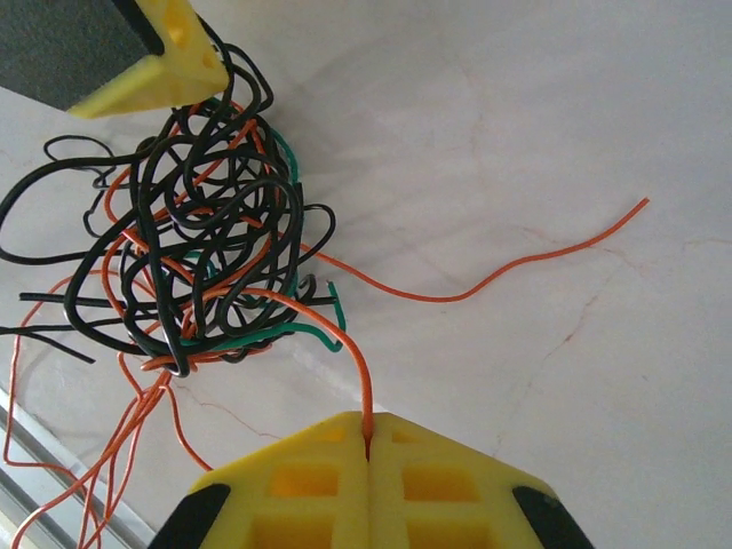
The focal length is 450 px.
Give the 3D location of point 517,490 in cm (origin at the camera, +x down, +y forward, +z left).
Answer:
(3.1, 6.3, -2.2)

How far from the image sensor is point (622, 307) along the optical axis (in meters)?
0.16

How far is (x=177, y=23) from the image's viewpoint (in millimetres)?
106

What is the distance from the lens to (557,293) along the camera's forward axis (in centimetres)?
16.6

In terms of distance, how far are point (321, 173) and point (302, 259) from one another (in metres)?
0.04

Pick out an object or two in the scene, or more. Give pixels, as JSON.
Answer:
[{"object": "single orange strand", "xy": [366, 395]}, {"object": "knot", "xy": [207, 219]}]

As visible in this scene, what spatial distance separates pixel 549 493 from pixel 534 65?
15.1cm

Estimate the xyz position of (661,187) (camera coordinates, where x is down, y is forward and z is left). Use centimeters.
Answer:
(-3.1, 15.6, -10.4)

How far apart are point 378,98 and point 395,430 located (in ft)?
0.45

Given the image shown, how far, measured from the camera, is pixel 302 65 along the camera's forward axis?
0.18 metres

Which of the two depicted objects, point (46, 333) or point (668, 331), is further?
point (46, 333)

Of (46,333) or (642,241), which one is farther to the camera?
(46,333)

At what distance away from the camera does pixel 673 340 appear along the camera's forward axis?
6.22 inches

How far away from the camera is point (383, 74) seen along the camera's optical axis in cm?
17.7

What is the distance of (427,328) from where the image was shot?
0.18 metres

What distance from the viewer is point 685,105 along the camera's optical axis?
0.500ft

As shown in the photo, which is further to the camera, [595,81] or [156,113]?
[156,113]

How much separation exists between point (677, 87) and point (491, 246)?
82 millimetres
